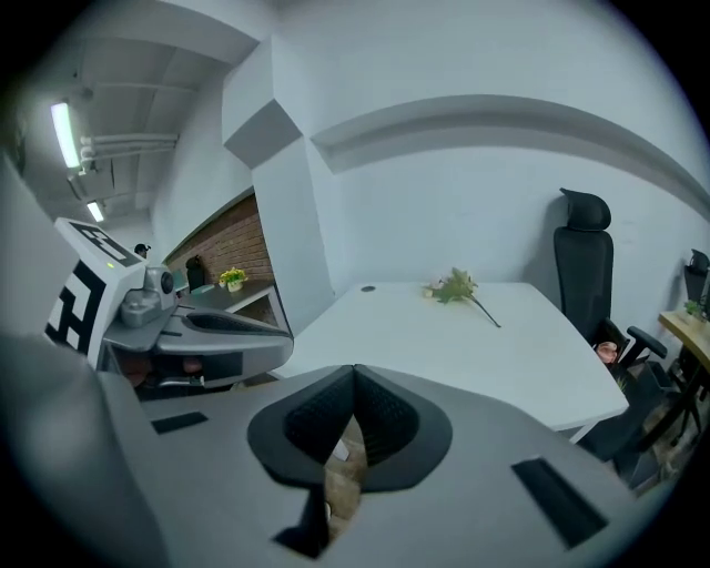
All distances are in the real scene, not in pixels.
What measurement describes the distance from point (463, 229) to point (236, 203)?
156.5cm

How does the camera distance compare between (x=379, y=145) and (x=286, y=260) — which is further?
(x=286, y=260)

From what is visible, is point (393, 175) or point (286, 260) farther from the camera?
point (286, 260)

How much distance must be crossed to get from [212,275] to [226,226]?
816mm

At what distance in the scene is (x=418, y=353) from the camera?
1.149 ft

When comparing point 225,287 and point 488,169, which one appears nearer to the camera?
point 488,169

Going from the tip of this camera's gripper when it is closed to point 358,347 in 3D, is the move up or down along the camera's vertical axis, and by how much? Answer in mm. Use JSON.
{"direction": "down", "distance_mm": 111}

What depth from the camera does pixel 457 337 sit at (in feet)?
1.203

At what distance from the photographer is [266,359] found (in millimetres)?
115

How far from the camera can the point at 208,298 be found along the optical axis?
3.570ft

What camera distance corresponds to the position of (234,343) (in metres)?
0.097

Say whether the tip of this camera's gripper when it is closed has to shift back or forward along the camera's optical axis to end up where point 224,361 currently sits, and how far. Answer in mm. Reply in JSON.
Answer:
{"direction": "back", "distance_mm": 19}

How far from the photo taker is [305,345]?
438 mm

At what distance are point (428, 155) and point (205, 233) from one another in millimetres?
2200

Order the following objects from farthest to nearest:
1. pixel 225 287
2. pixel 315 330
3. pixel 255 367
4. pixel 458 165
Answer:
pixel 225 287 > pixel 458 165 > pixel 315 330 > pixel 255 367

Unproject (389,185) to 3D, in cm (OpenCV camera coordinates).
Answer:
(16.8, -44.7, 70.3)

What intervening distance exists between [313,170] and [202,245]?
1922 millimetres

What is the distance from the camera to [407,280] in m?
0.825

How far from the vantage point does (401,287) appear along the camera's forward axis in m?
0.723

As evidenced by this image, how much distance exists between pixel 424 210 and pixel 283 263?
76.8 cm

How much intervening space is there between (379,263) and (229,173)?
1.247 metres

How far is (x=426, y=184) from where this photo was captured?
64.1 centimetres

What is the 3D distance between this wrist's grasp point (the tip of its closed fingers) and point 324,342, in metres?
0.362

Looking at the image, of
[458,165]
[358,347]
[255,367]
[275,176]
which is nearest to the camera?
[255,367]

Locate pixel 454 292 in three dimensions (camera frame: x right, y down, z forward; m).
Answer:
(0.344, 0.034, 0.523)

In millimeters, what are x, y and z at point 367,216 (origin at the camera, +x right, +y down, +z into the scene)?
(70, -325, 797)

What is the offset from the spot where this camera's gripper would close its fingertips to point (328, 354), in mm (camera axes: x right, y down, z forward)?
(-54, 126, 288)
